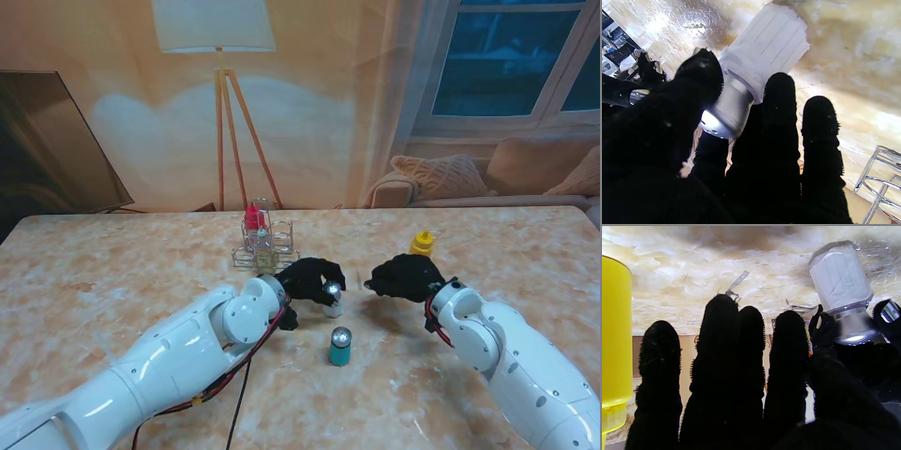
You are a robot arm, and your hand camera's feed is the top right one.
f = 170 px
Input: The white shaker seen at (765,47) from pixel (824,190), distance?
A: 46 mm B: 93 mm C: 23 mm D: 188 mm
Output: B
Input: Could you check if the white shaker seen at (765,47) is closer to the camera than 70 mm?
A: No B: Yes
Output: A
Input: Depth-wise, which is further back, pixel (898,123) or pixel (686,12)?
A: pixel (898,123) B: pixel (686,12)
Output: B
Input: How far apart, point to point, are pixel (741,90) and pixel (826,51)?
A: 67 mm B: 31 mm C: 143 mm D: 306 mm
Output: A
Input: How much more distant from the viewpoint is pixel (826,51) than pixel (824,190)?
A: 51 mm B: 23 mm
Output: B
Input: Is pixel (833,182) less than 200 mm from the camera?
A: No B: Yes
Output: B
Input: What distance separates pixel (741,90) from the camera?
A: 105 mm B: 228 mm
Output: A
Input: Looking at this photo, what's the depth of pixel (898,104)?
A: 207 mm B: 121 mm C: 602 mm D: 353 mm
Output: B
